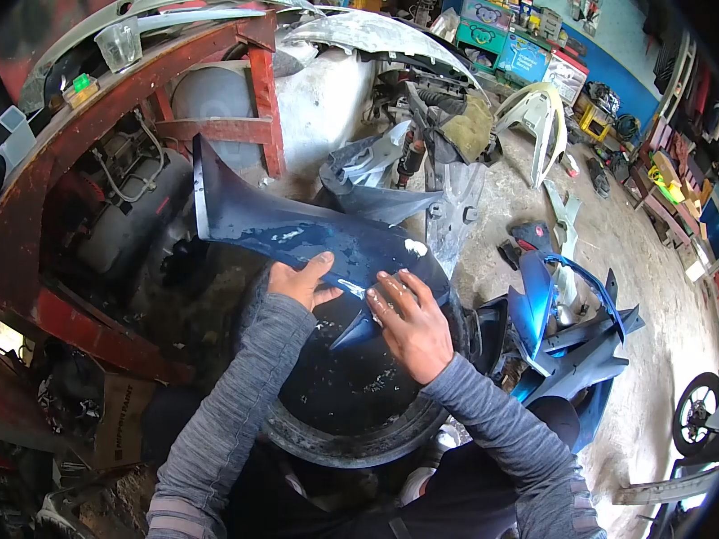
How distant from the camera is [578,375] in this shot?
592mm

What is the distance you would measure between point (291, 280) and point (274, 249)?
0.162 feet

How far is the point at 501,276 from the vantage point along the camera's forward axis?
2.970 feet

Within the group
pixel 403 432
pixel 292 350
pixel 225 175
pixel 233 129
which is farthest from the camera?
pixel 233 129

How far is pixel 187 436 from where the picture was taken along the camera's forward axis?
210mm

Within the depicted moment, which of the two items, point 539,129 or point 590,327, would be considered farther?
point 539,129

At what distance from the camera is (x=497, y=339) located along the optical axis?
0.761 metres

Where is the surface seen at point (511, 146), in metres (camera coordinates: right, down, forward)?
(0.889, -0.713, 1.319)

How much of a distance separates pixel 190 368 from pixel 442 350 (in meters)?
0.619

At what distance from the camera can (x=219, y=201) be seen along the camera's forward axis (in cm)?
33.7

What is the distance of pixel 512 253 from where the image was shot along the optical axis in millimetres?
936

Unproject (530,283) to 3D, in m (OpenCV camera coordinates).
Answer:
(0.498, 0.037, 0.694)

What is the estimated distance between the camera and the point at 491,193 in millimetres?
1098

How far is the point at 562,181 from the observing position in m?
1.235

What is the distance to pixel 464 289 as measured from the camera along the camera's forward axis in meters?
0.861

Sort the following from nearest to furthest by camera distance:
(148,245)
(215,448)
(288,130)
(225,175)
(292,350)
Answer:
(215,448)
(292,350)
(225,175)
(148,245)
(288,130)

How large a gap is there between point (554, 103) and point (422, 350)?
1.309m

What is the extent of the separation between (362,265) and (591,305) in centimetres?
114.5

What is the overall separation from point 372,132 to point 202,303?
107.5cm

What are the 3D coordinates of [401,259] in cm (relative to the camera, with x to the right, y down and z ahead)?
(6.3, -1.5, 41.5)

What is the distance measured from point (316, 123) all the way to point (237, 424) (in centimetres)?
83.9

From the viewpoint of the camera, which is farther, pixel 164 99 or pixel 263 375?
pixel 164 99
